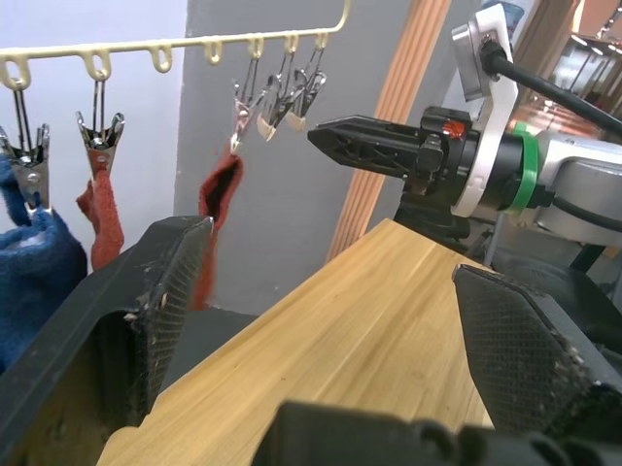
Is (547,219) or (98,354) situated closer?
(98,354)

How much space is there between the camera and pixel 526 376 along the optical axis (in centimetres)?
7.3

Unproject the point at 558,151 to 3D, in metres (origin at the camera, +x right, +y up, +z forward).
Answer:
(0.139, 0.046, 0.213)

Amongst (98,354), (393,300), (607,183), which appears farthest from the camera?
(393,300)

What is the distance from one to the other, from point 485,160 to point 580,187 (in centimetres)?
5.2

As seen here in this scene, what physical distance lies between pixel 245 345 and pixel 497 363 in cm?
34.0

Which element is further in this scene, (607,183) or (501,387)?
(607,183)

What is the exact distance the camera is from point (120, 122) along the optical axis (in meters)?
0.192

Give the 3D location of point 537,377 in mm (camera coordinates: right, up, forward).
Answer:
(42, -27, 70)

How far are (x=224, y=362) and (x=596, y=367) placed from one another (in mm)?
348

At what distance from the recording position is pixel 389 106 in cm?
49.3

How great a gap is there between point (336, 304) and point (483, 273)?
38.0 centimetres

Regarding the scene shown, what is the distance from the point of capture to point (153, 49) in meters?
0.187

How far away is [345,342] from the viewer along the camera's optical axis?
0.416 meters

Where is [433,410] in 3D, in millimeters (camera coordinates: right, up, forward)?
(111, -162, 348)

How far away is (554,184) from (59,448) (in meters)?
0.248

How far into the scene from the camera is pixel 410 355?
1.320 feet

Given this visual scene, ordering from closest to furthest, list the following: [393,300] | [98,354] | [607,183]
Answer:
1. [98,354]
2. [607,183]
3. [393,300]

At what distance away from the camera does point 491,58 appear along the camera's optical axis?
7.66 inches

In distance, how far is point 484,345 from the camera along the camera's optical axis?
9.0 cm

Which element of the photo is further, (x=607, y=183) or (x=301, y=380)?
(x=301, y=380)

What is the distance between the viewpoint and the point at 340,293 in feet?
1.609

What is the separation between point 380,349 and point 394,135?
0.256 metres
